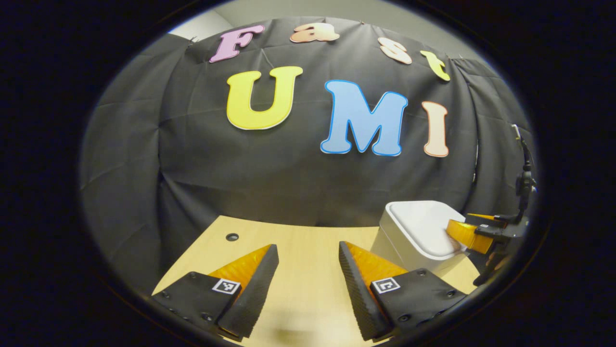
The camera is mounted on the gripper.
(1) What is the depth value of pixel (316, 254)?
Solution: Around 522 mm.
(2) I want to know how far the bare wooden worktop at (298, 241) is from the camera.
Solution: Around 599 mm.
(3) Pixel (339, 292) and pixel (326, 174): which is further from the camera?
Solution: Pixel (326, 174).
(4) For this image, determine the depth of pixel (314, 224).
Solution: Around 668 mm.
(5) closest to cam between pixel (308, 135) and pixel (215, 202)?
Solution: Pixel (308, 135).
